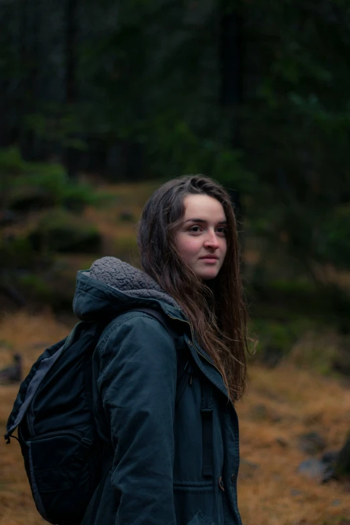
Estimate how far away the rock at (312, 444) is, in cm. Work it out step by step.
Opposite edges: (298, 443), (326, 443)
Real span ≈ 29.8 cm
Apparent span = 326 - 298 = 28 px
Focal length ≈ 550 px
Depth = focal length * real span / apparent span = 550 * 29.8 / 28 = 585.4 cm
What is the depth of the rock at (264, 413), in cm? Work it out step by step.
Opposite edges: (250, 413), (281, 417)
Real span ≈ 36.6 cm
Apparent span = sqrt((281 - 250)^2 + (417 - 413)^2) = 31 px
Depth = focal length * real span / apparent span = 550 * 36.6 / 31 = 649.4 cm
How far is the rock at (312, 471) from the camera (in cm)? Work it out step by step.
Opposite edges: (298, 469), (325, 469)
Real span ≈ 26.0 cm
Apparent span = 325 - 298 = 27 px
Depth = focal length * real span / apparent span = 550 * 26.0 / 27 = 529.6 cm
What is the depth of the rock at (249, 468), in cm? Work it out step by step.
Opposite edges: (244, 458), (244, 479)
Real span ≈ 19.8 cm
Apparent span = 479 - 458 = 21 px
Depth = focal length * real span / apparent span = 550 * 19.8 / 21 = 518.6 cm
